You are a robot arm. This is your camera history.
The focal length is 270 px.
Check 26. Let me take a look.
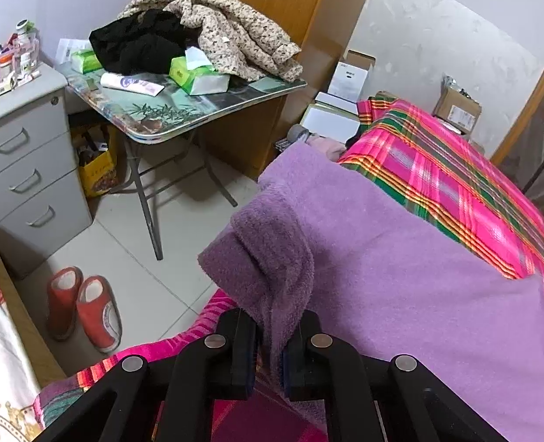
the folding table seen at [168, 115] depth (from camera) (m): 0.45
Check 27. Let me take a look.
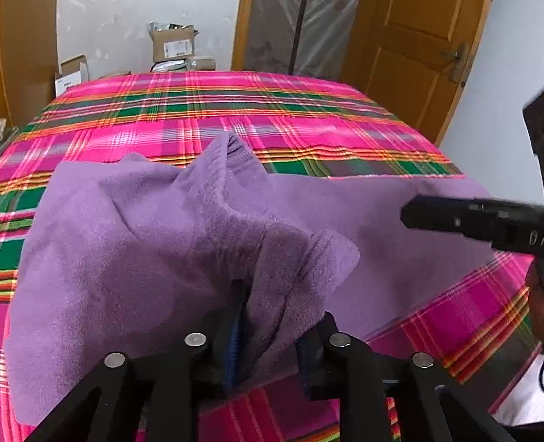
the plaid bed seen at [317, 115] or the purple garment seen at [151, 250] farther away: plaid bed
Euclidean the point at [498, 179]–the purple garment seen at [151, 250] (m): 1.16
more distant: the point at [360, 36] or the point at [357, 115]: point at [360, 36]
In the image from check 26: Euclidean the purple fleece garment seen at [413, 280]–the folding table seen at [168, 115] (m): 0.48
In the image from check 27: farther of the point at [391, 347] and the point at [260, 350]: point at [391, 347]
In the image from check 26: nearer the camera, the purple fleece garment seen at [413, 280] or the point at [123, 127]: purple fleece garment seen at [413, 280]
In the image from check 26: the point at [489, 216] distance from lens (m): 0.29
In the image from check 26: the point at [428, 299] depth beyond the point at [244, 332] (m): 0.05
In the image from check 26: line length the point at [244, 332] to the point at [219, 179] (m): 1.16
